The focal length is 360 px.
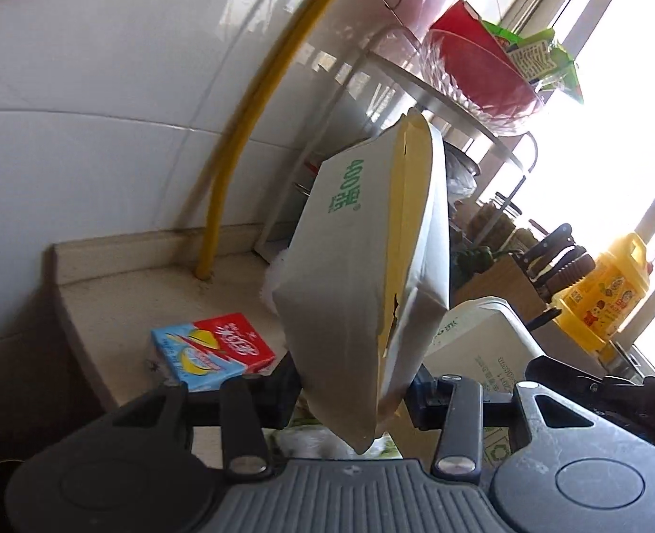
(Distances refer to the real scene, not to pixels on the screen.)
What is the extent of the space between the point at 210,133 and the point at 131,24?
0.506 ft

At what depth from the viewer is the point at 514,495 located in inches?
1.80

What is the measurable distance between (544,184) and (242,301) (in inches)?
24.70

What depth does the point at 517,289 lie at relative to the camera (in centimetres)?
47.1

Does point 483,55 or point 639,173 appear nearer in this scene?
point 483,55

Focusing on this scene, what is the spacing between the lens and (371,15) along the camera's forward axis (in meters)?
0.347

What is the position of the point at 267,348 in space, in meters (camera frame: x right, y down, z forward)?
(-0.055, 0.074, 0.315)

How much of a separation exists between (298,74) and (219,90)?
0.328 feet

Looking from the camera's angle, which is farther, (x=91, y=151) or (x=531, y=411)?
(x=91, y=151)

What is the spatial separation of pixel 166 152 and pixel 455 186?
377 mm

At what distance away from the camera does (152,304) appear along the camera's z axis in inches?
13.02

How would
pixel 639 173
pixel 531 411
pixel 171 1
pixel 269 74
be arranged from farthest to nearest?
1. pixel 639 173
2. pixel 269 74
3. pixel 171 1
4. pixel 531 411

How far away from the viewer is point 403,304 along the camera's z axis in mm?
79

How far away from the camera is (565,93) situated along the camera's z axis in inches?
13.88

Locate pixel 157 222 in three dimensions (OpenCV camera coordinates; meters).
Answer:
(-0.186, -0.048, 0.355)

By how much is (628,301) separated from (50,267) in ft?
2.736

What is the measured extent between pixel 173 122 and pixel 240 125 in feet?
0.255

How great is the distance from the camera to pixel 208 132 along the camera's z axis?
1.078 feet

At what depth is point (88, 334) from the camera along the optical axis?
0.839ft

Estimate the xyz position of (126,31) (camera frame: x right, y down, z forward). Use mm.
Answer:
(-151, -172, 188)

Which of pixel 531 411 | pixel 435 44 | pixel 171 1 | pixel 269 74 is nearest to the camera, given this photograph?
pixel 531 411

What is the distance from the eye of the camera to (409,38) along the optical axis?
0.412 m
